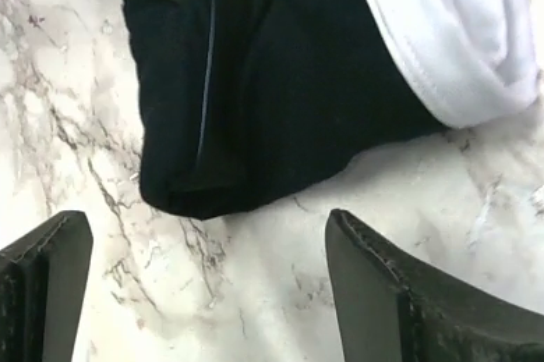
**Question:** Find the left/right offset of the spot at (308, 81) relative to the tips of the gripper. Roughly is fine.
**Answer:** 0.03 metres to the right

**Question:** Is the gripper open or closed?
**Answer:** Open

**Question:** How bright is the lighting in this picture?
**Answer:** Bright, with washed-out light areas

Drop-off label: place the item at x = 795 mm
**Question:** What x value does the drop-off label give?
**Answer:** 795 mm

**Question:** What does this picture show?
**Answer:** Folded or bunched black and white fabric lies on a white marble-patterned surface in front of two dark gripper fingers.

